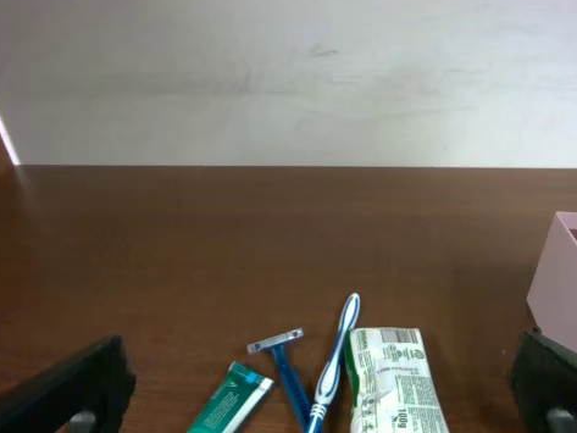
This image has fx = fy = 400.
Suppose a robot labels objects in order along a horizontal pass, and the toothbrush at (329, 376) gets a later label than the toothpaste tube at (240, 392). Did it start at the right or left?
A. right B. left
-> B
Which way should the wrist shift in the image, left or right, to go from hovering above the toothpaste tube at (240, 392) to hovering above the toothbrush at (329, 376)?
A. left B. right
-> B
